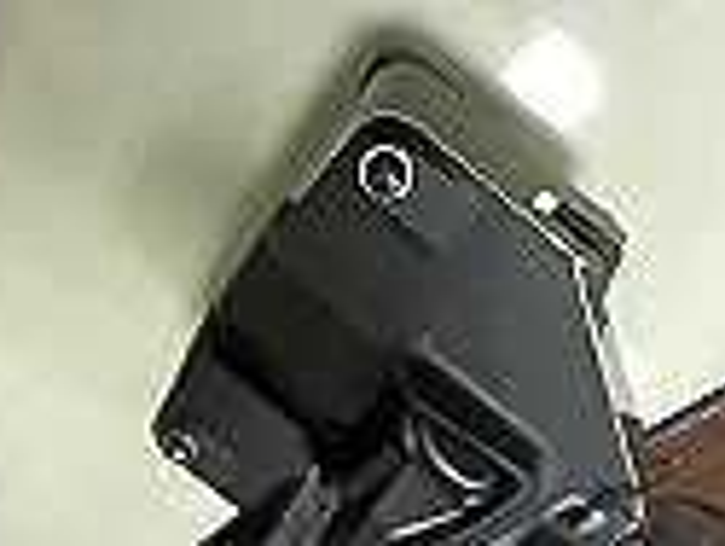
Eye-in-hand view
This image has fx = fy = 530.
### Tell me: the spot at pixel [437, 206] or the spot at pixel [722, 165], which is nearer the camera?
spot at pixel [437, 206]

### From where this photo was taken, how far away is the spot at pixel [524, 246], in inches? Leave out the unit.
19.4

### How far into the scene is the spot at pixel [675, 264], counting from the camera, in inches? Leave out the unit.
30.2

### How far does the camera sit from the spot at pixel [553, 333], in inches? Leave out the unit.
20.5

